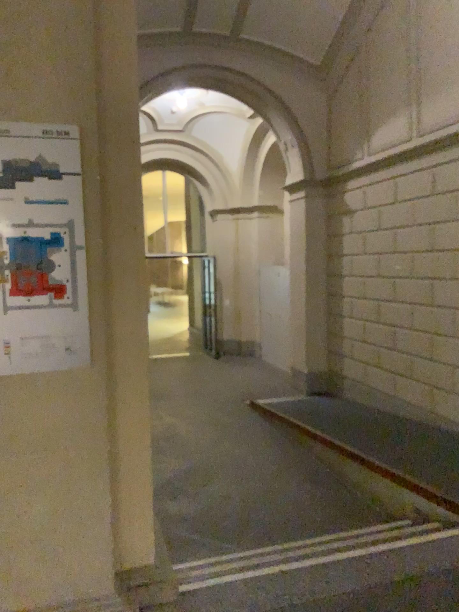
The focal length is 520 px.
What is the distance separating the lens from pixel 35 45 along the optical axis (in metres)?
1.84

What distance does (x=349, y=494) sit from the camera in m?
4.28

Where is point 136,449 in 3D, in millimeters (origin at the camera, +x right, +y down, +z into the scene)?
(-398, 614, 2184)

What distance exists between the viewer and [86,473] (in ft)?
6.56

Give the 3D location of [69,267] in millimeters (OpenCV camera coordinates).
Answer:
(-598, -135, 1917)

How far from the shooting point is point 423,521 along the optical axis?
3365 millimetres

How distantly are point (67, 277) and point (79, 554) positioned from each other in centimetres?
108

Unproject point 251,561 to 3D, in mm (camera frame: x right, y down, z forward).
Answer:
(111, 1393, 2795)

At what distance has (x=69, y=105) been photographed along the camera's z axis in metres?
1.88

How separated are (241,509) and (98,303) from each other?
275 cm

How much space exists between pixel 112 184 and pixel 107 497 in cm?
125

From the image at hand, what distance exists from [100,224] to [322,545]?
2272 millimetres

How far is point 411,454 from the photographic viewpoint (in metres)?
4.39

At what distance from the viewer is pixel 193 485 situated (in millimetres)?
4664

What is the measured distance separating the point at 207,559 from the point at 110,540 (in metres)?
0.93

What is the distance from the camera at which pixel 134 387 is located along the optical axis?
7.09 feet

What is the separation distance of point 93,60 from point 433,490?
3249 millimetres

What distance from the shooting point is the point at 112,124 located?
81.7 inches
